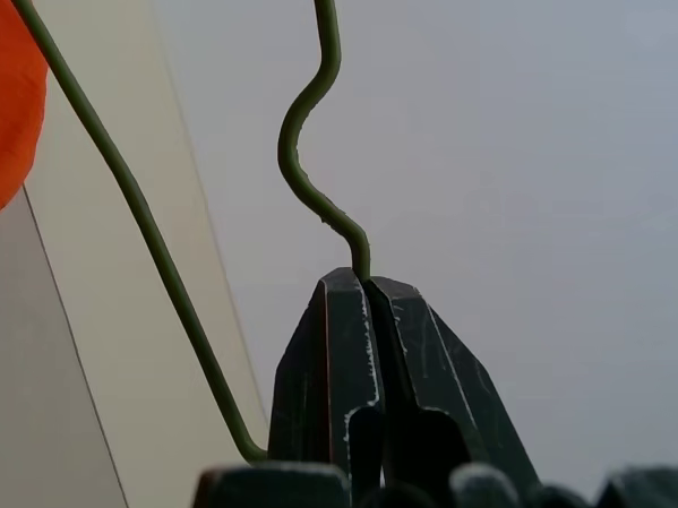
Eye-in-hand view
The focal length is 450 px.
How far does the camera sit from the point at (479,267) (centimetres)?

It's roughly 60.8 cm from the lens.

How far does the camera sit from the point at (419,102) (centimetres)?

It's roughly 58.8 cm from the lens.

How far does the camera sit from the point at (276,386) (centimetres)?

It's roughly 6.7 cm from the lens.

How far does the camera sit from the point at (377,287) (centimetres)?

It's roughly 7.8 cm from the lens.

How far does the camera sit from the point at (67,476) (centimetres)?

It's roughly 30.4 cm from the lens.

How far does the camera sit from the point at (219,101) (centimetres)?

It's roughly 63.6 cm from the lens.

